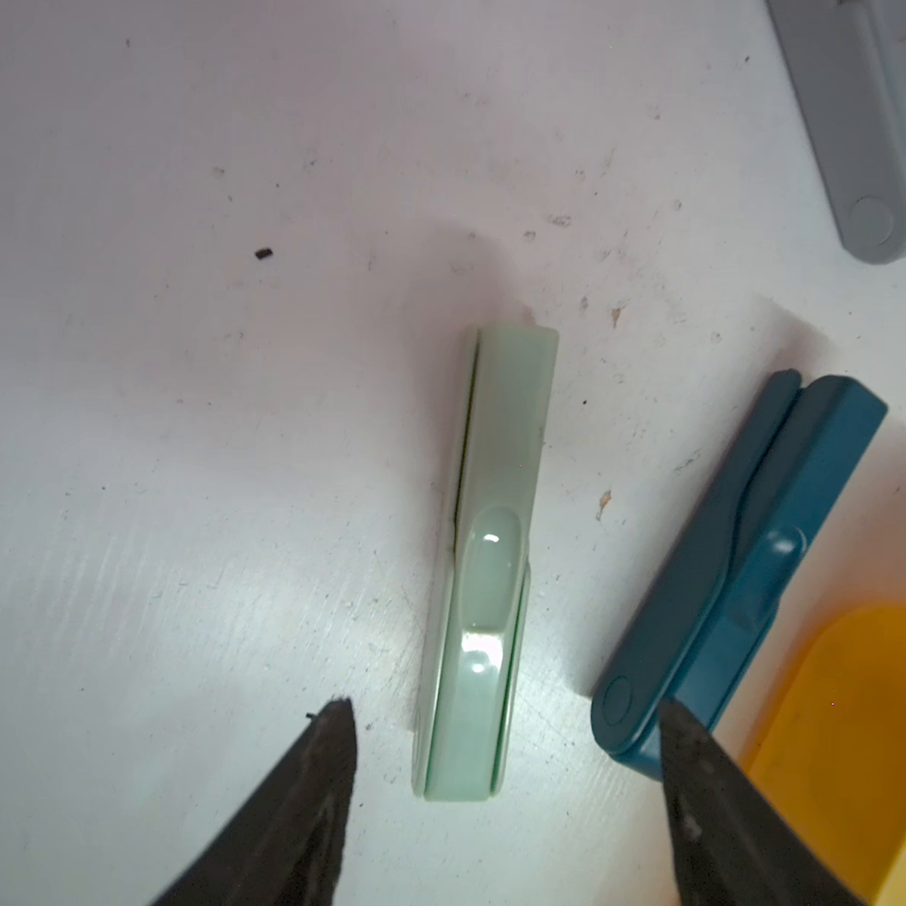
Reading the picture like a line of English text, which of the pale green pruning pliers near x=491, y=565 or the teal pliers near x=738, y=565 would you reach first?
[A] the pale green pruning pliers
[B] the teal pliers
[A]

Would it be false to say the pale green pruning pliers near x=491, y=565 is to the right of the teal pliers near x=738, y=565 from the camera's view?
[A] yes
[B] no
[A]

